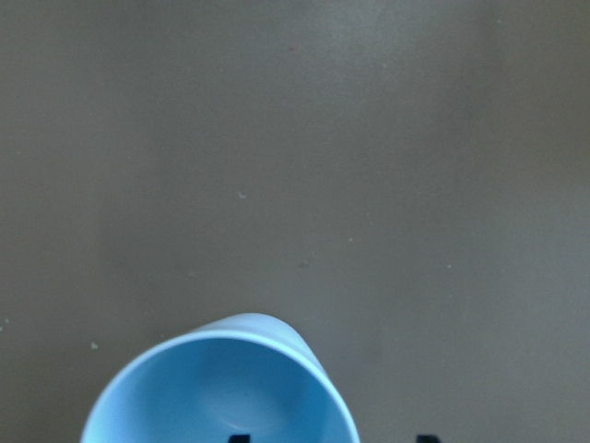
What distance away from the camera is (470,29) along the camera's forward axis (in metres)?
0.21

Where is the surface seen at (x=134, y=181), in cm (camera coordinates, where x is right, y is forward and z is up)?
(-7.9, 20.8, 1.9)

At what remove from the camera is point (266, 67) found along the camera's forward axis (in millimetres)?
209

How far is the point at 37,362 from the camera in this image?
204 mm

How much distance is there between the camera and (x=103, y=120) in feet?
0.69

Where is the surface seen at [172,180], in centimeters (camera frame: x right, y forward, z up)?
(-6.0, 20.7, 1.9)

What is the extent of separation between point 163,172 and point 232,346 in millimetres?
90

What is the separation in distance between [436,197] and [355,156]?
43 millimetres

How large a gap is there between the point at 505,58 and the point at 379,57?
6.0 centimetres

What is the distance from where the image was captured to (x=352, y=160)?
8.05 inches

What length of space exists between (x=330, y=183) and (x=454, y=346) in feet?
0.31

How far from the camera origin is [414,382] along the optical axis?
197mm

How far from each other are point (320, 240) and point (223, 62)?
3.91 inches

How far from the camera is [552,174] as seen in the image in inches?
7.89

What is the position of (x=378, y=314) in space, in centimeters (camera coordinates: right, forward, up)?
(3.8, 20.0, -4.4)

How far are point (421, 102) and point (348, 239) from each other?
74mm

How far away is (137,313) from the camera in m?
0.20

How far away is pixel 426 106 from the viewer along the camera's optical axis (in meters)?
0.20
